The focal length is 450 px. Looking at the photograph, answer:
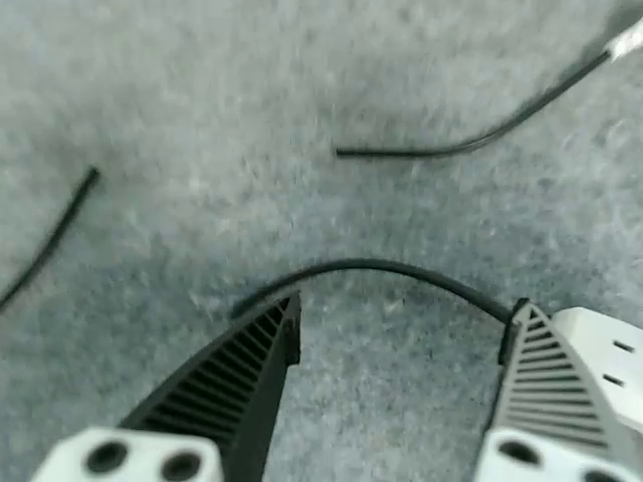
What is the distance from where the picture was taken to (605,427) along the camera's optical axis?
7.4cm

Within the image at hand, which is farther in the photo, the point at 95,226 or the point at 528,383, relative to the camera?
the point at 95,226

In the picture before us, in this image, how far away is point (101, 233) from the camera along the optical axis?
0.670 ft

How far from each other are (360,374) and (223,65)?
0.157 m

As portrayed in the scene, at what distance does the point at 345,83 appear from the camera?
0.691ft

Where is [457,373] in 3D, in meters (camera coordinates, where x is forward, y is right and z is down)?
(0.170, 0.051, 0.049)

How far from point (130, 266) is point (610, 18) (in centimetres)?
24.2

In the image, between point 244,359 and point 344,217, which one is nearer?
point 244,359

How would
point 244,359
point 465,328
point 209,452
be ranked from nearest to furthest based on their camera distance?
1. point 209,452
2. point 244,359
3. point 465,328

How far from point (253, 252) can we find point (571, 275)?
0.126 m

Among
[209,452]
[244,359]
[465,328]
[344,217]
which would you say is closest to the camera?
[209,452]

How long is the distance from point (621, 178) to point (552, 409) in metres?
0.143

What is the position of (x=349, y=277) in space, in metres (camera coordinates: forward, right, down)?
(0.183, 0.011, 0.015)

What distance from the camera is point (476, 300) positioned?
0.167 m

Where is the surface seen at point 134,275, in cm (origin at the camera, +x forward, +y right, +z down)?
(19.7, -8.1, 1.5)

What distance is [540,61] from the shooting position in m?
0.202

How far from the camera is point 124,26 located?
0.234m

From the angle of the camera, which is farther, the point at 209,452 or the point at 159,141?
the point at 159,141

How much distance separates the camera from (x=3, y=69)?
236mm

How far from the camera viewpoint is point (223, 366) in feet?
0.322

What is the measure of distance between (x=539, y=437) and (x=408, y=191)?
0.426 ft

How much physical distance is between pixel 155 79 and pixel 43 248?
0.311 feet

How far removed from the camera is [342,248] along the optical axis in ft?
0.618
